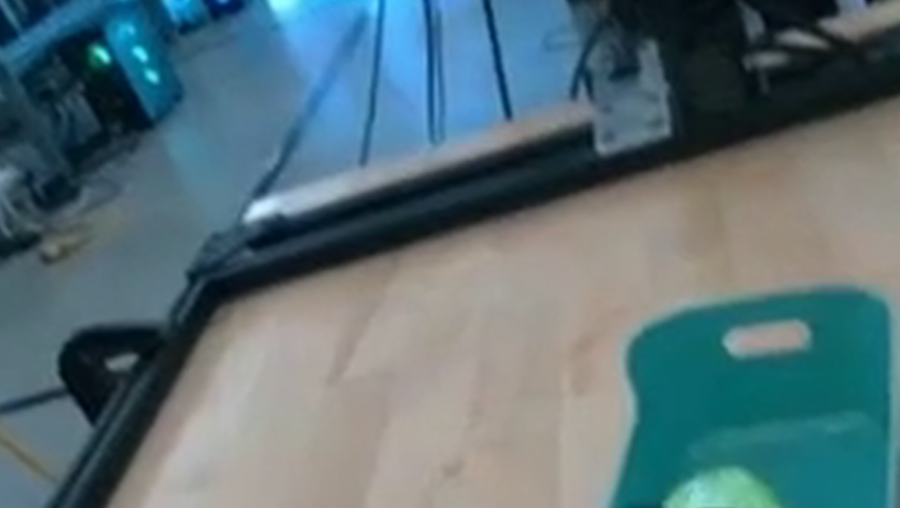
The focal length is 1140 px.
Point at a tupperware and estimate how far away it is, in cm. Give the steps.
Location: (772, 415)
Opposite edges: (631, 411), (895, 445)
Span in pixels = sqrt((895 - 631)^2 + (445 - 411)^2) = 266 px
Physical span: about 10.2 cm
Distance = focal length * physical span / span in pixels = 1140 * 10.2 / 266 = 43.7 cm
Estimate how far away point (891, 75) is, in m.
0.694
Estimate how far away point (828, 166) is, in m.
0.646
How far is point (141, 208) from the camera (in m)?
3.899
